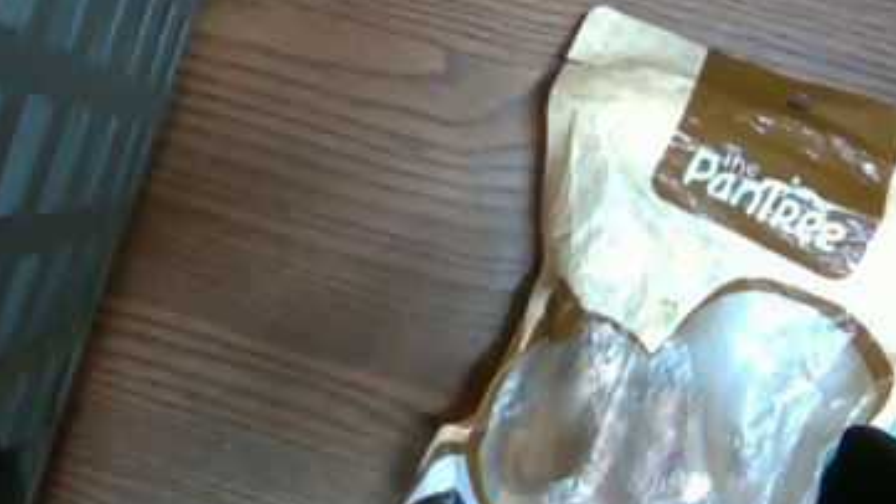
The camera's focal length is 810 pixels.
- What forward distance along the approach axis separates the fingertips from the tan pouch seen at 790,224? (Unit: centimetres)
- Around 17.1 centimetres.
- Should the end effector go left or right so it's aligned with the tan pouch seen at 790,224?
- Right.
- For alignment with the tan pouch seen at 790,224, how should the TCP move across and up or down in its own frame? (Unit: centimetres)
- Right 13.5 centimetres, down 5.9 centimetres.
